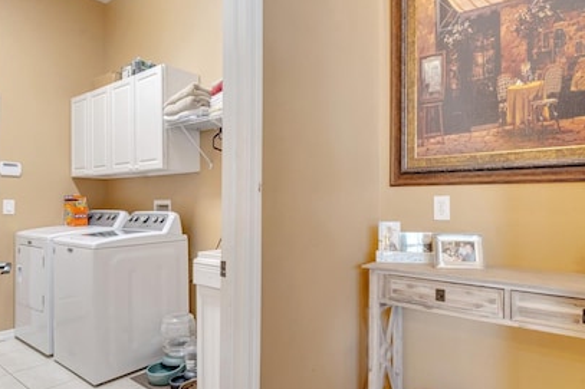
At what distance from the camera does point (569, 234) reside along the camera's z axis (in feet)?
4.90

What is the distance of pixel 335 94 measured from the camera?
171 centimetres

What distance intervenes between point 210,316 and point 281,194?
958mm

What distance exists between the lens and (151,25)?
337 centimetres

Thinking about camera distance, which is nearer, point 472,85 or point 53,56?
point 472,85

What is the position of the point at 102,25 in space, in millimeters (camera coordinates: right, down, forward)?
(-1926, -1734, 3914)

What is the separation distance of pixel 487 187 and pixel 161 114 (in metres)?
2.20

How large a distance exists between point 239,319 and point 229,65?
0.89 metres

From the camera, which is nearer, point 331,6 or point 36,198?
point 331,6

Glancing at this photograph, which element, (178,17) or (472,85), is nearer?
(472,85)

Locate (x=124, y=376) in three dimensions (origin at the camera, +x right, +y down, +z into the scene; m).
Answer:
(-1.12, 1.23, 2.53)

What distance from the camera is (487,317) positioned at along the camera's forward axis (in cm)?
140

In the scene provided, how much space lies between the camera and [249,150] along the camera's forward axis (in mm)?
1305

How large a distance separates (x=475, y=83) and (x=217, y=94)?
4.84 ft

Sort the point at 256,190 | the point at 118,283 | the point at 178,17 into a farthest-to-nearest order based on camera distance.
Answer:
the point at 178,17 → the point at 118,283 → the point at 256,190

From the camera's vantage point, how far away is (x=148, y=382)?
95.9 inches

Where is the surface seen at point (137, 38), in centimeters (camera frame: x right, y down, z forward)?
(-143, -145, 353)

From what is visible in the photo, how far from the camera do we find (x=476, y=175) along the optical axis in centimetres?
171

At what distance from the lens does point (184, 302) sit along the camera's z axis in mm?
2879

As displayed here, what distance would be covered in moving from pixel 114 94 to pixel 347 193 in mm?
2339

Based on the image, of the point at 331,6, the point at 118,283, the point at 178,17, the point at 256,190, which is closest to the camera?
the point at 256,190

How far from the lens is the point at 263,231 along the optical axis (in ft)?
4.48

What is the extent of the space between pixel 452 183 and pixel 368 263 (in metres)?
0.57
